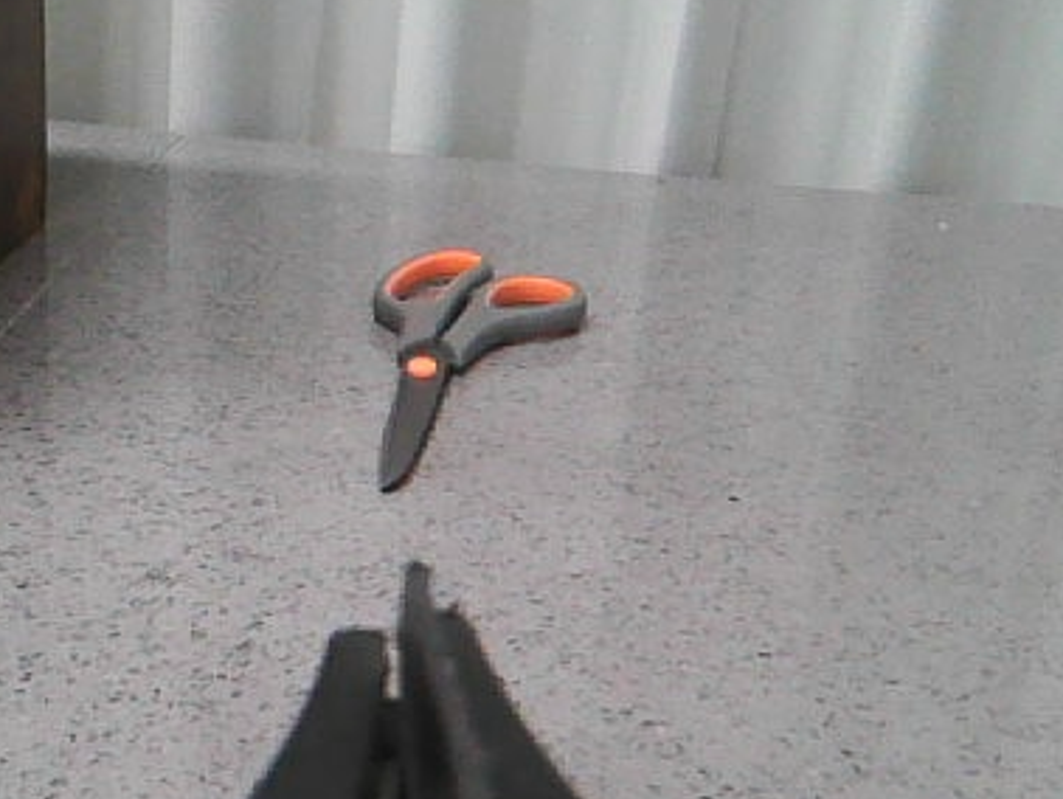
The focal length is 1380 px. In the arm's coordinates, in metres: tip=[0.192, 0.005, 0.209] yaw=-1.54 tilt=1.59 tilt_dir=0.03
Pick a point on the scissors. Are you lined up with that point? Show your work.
Scissors: pixel (448, 350)
Going straight down, the gripper lands: below the image
Offset right in the image ≈ 0.021 m
Offset up in the image ≈ 0.344 m
Image right, in the arm's axes = (cos(yaw), sin(yaw)) = (cos(-1.54), sin(-1.54)) = (0.031, -1.000)
Image up, in the arm's axes = (-sin(yaw), cos(yaw)) = (1.000, 0.031)
Move = offset right · image right + offset up · image up = 0.021 · (0.031, -1.000) + 0.344 · (1.000, 0.031) = (0.345, -0.010) m
New position = tip + move = (0.192, 0.005) + (0.345, -0.010) = (0.537, -0.005) m
Distance to move = √(0.345² + (-0.010)²) = 0.345 m
Lined up (within 0.02 m)? 0.345 ≥ 0.02, so no
